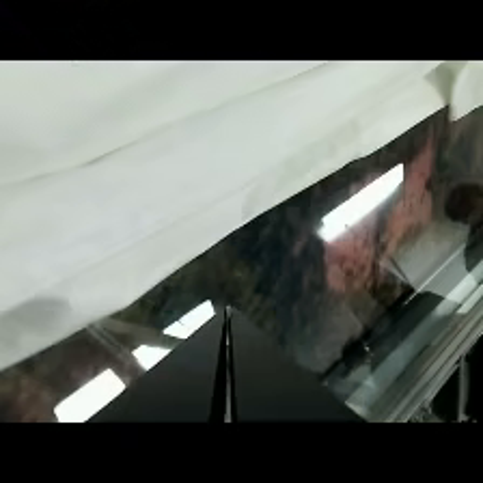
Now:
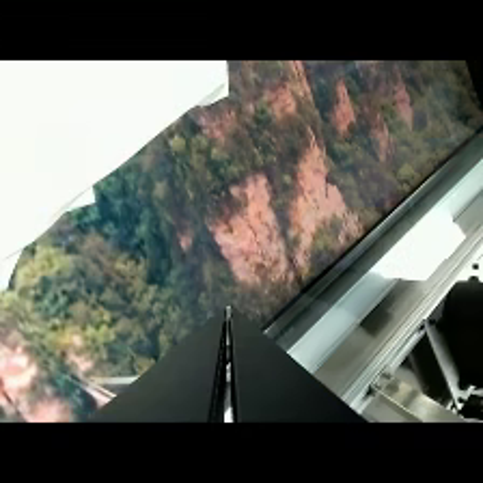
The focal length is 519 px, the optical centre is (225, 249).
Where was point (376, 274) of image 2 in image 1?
[439, 310]
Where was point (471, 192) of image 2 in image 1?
out of view
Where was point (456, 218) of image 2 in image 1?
out of view
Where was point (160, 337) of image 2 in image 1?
hidden
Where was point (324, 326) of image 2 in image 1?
[389, 359]
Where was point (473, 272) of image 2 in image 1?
out of view
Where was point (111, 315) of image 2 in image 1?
hidden
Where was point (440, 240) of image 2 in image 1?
out of view
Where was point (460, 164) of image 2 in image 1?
out of view
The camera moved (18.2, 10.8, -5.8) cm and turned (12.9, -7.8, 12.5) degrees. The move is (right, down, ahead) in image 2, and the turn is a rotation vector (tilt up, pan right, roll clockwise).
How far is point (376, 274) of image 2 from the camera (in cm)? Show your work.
In image 1: (439, 310)
Lens distortion: small
Without the rotation = (439, 310) rotated by (-12.9, 7.8, -12.5) degrees = (562, 379)
Parallax in x = 562 - 376 = 186 px
Pixels from centre = 562 - 225 = 337 px
Depth = (focal length * move right - pixels from centre * move ahead) / parallax = (519 * 18.2 - 337 * (-5.8)) / 186 = (9445.8 - (-1954.6)) / 186 = 11400.4 / 186 = 61.3 cm
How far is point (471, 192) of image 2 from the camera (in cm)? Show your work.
In image 1: out of view, so can't triangulate
Estimated depth ≈ 72.5 cm
